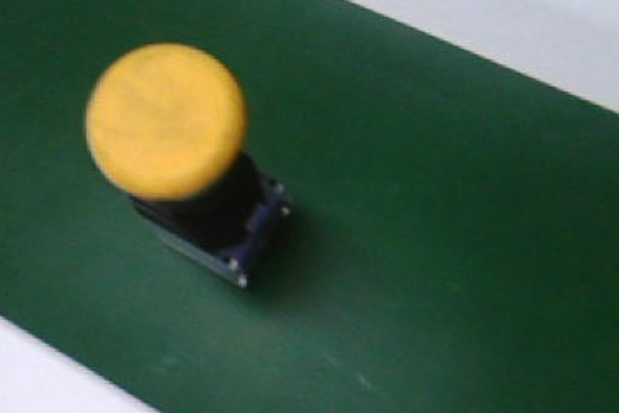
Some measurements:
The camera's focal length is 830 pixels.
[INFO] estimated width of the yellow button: 35mm
